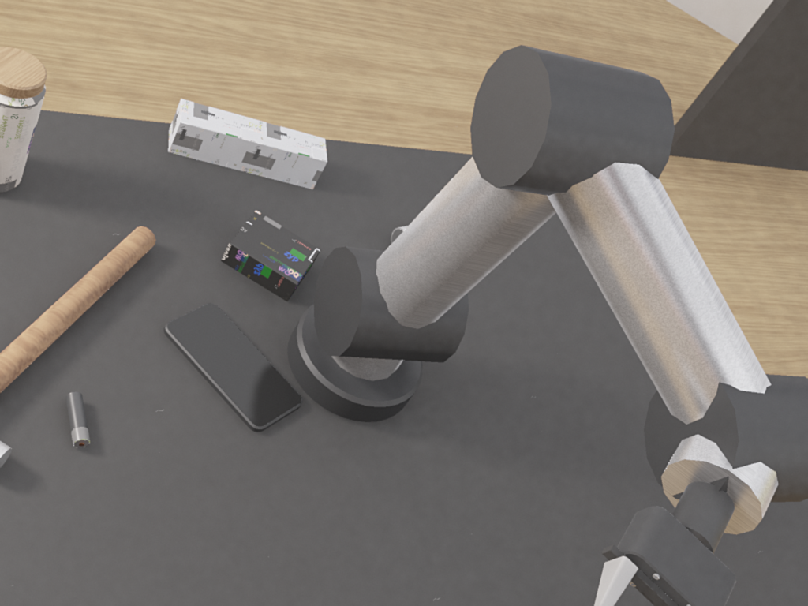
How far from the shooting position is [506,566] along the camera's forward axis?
110.5 cm

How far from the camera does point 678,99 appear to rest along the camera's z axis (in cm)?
335.5

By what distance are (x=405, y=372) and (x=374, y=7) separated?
1.967m

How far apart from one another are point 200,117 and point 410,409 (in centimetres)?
40.4

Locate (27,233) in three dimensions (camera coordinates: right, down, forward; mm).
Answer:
(-371, -69, 1116)

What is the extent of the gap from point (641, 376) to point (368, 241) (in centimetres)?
37.4

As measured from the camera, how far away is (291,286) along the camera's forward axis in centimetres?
119.3

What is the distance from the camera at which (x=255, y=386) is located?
110.4 cm

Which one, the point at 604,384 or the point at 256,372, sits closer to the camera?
the point at 256,372

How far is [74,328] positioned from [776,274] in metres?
2.279

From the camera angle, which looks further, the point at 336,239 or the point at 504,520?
the point at 336,239

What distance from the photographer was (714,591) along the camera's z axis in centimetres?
83.5

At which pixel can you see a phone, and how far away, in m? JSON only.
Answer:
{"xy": [233, 366], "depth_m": 1.109}

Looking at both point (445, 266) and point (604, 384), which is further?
point (604, 384)

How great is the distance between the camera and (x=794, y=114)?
10.313ft

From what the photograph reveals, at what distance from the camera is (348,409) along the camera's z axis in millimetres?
1123

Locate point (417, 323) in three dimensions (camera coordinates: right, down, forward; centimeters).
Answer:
(1.3, 1.9, 106.5)

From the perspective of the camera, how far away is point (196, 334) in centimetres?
111.5
